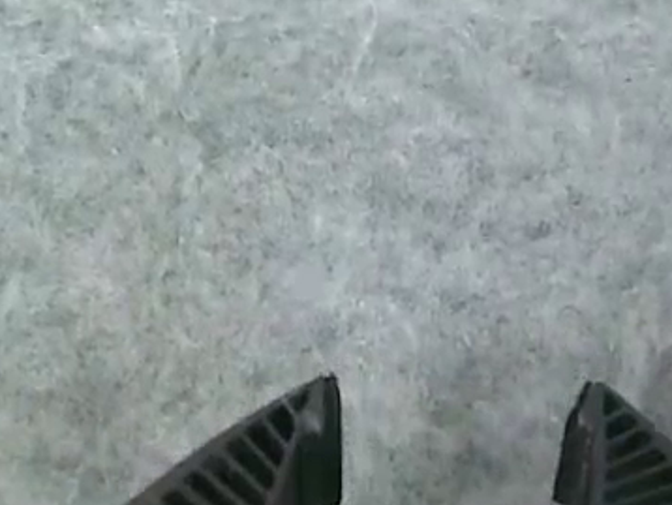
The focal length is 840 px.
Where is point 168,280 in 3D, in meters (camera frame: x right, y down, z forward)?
(-0.036, 0.006, 0.188)

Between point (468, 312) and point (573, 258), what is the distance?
1.02 inches

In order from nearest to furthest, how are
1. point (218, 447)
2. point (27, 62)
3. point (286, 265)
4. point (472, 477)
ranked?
point (218, 447)
point (472, 477)
point (286, 265)
point (27, 62)

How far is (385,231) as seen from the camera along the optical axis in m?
0.187

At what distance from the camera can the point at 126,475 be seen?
0.171 metres

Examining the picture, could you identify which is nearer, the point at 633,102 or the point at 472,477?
the point at 472,477

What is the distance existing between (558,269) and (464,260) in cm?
2.0

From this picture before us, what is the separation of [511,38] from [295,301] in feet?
0.273

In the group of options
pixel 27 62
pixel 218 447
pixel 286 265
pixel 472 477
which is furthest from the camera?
pixel 27 62

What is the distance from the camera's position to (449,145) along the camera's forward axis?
0.635ft

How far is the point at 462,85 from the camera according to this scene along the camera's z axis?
7.87 inches

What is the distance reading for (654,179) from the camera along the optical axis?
183 mm

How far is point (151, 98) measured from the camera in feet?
0.683

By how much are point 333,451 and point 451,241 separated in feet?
0.243

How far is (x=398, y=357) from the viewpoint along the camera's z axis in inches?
6.86

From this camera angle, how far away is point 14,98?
0.698 ft

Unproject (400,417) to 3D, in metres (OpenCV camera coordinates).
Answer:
(0.013, 0.033, 0.169)

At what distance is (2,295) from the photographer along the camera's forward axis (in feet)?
0.627

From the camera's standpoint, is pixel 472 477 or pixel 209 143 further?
pixel 209 143

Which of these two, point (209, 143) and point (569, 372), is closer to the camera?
point (569, 372)

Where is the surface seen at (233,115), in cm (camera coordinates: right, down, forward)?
(-2.4, -3.2, 20.4)

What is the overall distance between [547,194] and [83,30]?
0.401 feet

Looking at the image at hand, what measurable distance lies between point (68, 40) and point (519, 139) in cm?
11.4
